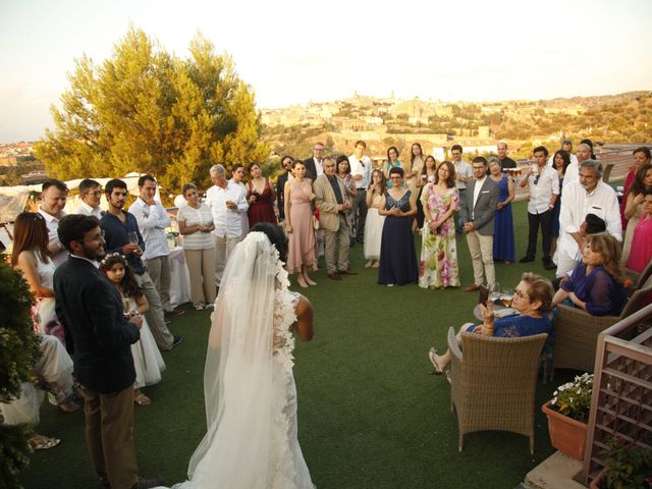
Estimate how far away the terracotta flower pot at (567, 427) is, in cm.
275.4
